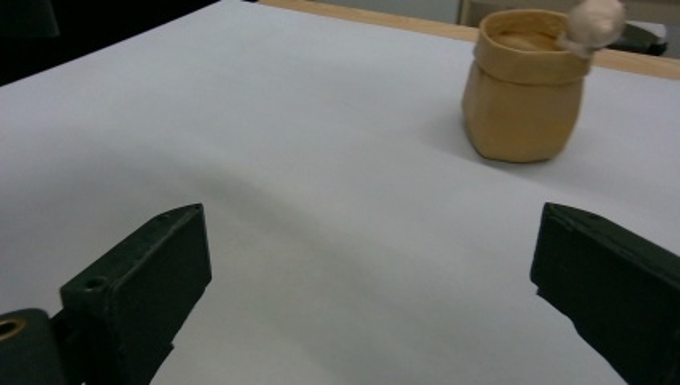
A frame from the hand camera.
Query: I'd like the distance from the camera to the point at (238,255). Tell me briefly.
Result: 0.208m, roughly.
Query: Can you tell how far the pouch at (526,92) is from the camera? Tell me briefly.
Result: Its depth is about 0.208m.
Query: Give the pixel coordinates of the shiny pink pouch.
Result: I can't spot any shiny pink pouch.
